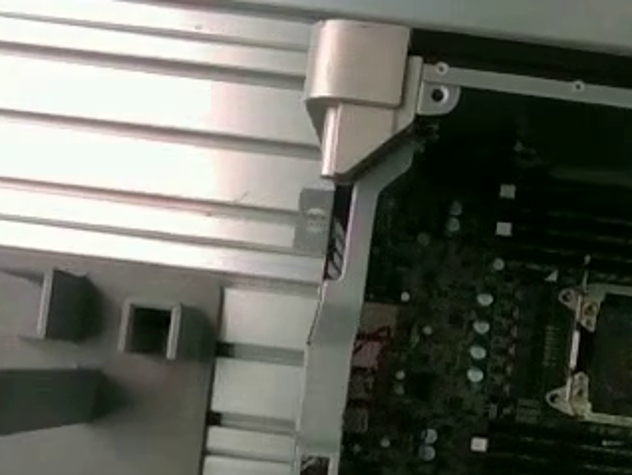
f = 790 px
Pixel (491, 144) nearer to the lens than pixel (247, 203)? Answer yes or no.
Yes.
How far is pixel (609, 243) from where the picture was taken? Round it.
0.42 m.
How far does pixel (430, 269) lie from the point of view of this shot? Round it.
0.43 m.
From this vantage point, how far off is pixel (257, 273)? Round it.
0.46 m.
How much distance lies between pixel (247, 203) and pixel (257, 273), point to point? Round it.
0.04 m.
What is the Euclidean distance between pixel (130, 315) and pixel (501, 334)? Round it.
0.20 m.
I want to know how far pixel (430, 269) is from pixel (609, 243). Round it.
0.10 m.
